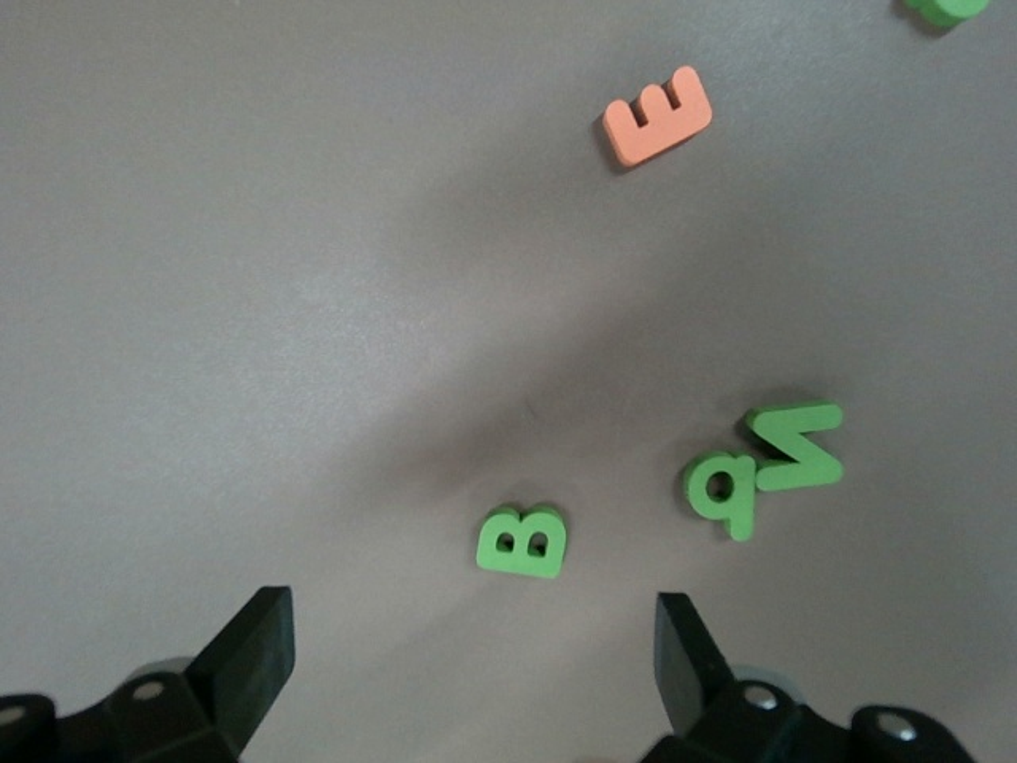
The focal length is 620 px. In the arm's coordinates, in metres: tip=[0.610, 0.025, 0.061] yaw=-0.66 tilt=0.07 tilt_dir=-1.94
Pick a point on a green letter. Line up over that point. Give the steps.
Green letter: pixel (510, 547)
Where the gripper would land: (481, 535)
Offset right in the picture ≈ 0.011 m
Offset up in the picture ≈ -0.007 m
Picture right, in the arm's axes = (cos(yaw), sin(yaw)) = (cos(-0.66), sin(-0.66)) = (0.790, -0.613)
Picture up, in the arm's axes = (-sin(yaw), cos(yaw)) = (0.613, 0.790)
Move = offset right × picture right + offset up × picture up = 0.011 × (0.790, -0.613) + (-0.007) × (0.613, 0.790) = (0.004, -0.012) m
New position = tip + move = (0.610, 0.025) + (0.004, -0.012) = (0.614, 0.013) m
Length of the move = √(0.004² + (-0.012)²) = 0.013 m
Lined up before moving (within 0.02 m)? 0.013 < 0.02, so yes
